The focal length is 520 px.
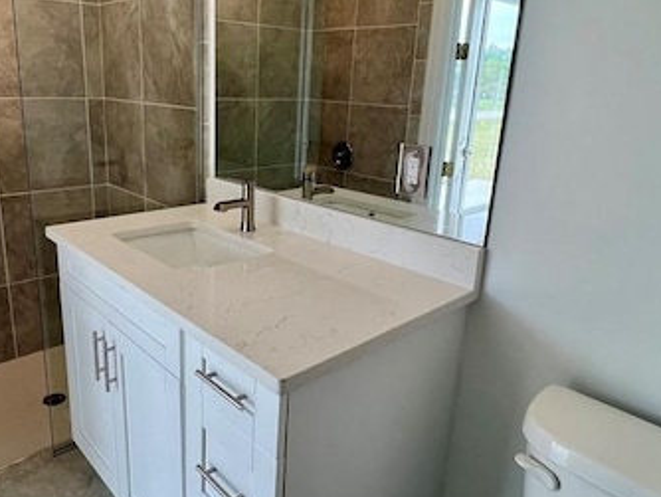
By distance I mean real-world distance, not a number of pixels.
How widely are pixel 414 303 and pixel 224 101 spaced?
1069mm

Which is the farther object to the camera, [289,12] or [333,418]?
[289,12]

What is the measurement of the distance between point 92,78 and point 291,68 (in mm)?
1135

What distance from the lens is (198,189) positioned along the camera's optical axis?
78.6 inches

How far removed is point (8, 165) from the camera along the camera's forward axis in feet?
7.04

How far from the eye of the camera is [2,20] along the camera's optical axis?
78.0 inches

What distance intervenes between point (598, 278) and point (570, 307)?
89mm

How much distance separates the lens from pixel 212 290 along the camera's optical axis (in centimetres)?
121

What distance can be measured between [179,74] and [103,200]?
0.64 m

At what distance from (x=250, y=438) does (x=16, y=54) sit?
199 cm

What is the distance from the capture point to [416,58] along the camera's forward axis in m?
1.34

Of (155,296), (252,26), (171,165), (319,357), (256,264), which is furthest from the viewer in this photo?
(171,165)

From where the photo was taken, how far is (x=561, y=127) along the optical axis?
1098 millimetres

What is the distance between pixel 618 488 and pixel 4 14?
2.52m

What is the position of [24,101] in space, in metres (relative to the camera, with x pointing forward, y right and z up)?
(2.03, -1.30, 0.62)

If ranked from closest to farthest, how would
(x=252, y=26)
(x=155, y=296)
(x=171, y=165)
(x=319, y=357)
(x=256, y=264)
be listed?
(x=319, y=357) → (x=155, y=296) → (x=256, y=264) → (x=252, y=26) → (x=171, y=165)

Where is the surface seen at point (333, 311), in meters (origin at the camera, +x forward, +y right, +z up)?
(1.13, 0.00, -0.13)

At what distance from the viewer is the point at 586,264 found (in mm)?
1122

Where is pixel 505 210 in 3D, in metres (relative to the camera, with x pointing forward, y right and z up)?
(1.21, 0.38, 0.09)

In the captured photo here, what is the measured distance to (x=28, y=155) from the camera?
2.02 m

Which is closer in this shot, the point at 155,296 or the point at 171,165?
the point at 155,296

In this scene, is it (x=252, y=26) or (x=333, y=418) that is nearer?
(x=333, y=418)

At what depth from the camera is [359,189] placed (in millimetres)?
1532
